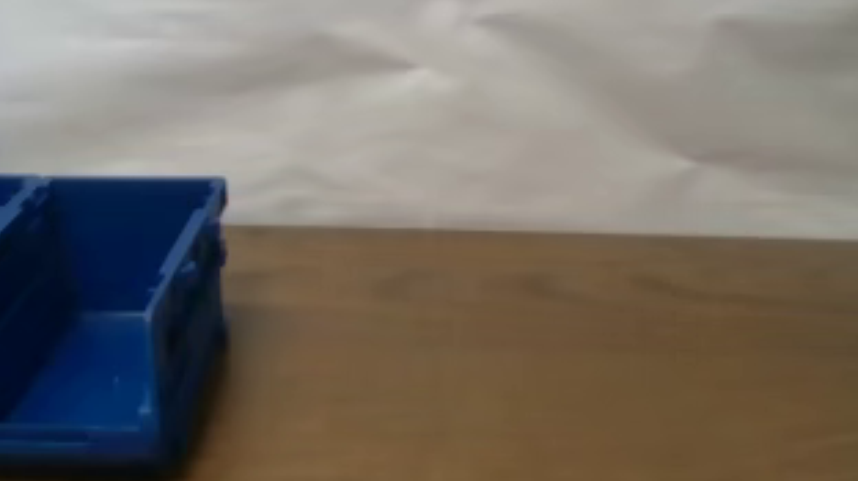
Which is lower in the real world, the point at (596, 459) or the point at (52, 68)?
the point at (596, 459)
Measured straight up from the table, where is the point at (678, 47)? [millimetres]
128 mm
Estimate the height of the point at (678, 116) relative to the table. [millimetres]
86 mm
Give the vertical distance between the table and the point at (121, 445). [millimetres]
27 mm
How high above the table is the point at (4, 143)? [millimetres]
57 mm
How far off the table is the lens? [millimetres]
248 mm
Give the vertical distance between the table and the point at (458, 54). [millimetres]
121 mm
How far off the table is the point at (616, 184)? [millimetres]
38 mm
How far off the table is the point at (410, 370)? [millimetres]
0 mm
